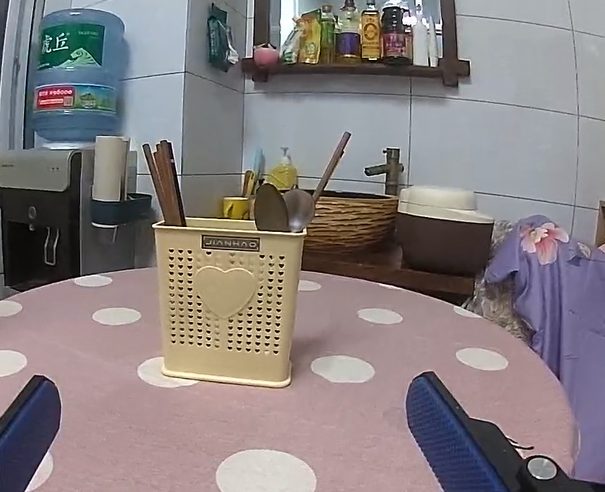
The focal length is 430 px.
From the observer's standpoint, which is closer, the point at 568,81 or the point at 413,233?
the point at 413,233

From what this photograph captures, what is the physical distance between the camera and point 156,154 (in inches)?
17.06

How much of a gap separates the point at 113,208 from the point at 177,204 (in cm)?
67.6

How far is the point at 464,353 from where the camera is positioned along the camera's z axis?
1.707 ft

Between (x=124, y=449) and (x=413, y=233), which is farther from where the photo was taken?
(x=413, y=233)

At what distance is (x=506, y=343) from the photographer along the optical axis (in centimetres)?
55.7

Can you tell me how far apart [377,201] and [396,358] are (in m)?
0.63

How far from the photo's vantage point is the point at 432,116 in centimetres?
134.0

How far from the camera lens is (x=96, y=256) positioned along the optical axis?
108.4 centimetres

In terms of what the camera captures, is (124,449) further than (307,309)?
No

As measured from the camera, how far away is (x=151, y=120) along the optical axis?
3.853 feet

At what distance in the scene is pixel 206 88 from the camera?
49.15 inches

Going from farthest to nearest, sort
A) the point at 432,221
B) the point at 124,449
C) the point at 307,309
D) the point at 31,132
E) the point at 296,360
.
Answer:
the point at 31,132 > the point at 432,221 > the point at 307,309 > the point at 296,360 > the point at 124,449

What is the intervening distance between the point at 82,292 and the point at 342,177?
99.6 cm

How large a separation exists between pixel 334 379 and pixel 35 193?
3.140 feet

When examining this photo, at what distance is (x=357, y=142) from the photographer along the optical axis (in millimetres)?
1423

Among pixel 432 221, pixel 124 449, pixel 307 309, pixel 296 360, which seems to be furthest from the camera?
pixel 432 221

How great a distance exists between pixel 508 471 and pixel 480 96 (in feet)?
4.69

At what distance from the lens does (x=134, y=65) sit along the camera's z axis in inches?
45.71

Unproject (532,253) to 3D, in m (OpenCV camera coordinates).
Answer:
(0.518, 0.014, 0.871)

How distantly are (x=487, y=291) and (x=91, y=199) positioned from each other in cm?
99.4

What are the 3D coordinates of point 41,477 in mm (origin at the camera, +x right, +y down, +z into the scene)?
(-176, 163, 229)

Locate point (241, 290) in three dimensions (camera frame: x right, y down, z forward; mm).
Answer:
(-55, 40, 394)
